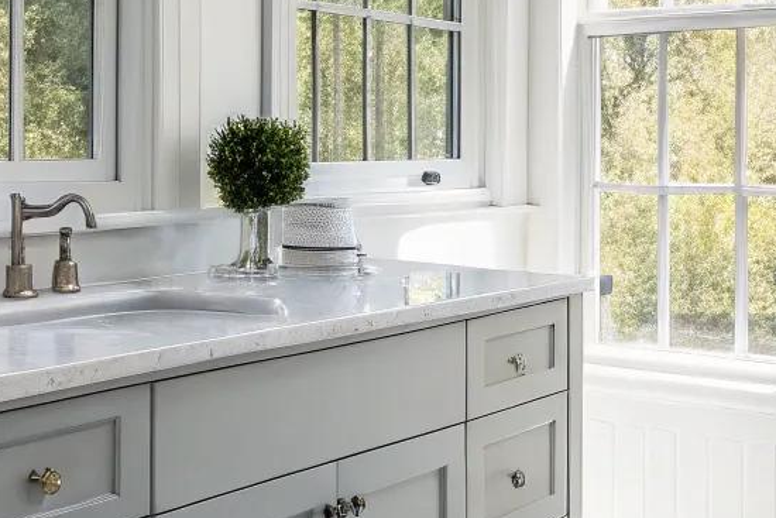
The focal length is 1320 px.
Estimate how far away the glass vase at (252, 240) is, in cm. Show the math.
Endpoints: (246, 210), (246, 281)
Actual size ≈ 13.4 cm
Apparent size = 281 - 210 = 71 px
Distance = focal length × actual size / apparent size = 1320 × 13.4 / 71 = 249.1 cm
